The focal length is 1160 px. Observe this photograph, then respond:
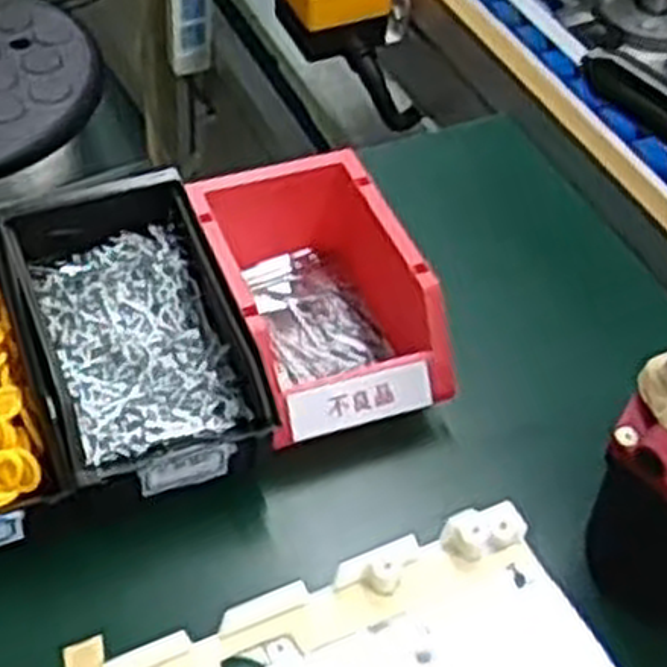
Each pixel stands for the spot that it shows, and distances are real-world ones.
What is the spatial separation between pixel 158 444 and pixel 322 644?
0.697 feet

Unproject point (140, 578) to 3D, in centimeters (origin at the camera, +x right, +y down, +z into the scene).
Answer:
(-9.5, 11.9, 57.4)

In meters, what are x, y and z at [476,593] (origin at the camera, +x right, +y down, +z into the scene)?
(0.048, 0.088, 0.413)

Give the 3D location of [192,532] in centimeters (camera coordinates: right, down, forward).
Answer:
(-7.0, 9.7, 57.6)

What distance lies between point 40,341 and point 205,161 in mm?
1012

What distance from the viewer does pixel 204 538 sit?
22.70 inches

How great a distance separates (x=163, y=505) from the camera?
0.572 m

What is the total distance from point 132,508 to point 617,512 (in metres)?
0.232

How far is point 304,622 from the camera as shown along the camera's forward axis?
39.6cm

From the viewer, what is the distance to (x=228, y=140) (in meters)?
1.492

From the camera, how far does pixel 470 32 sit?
852 mm

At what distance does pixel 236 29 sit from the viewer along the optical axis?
1.459 m

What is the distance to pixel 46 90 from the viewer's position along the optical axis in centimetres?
101.2

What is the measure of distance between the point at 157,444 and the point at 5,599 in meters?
0.103

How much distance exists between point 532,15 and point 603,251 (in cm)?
21.7

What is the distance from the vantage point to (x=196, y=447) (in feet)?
1.896

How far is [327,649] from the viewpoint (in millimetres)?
394

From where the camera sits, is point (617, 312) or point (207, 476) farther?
point (617, 312)

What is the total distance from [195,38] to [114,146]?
1.416 feet
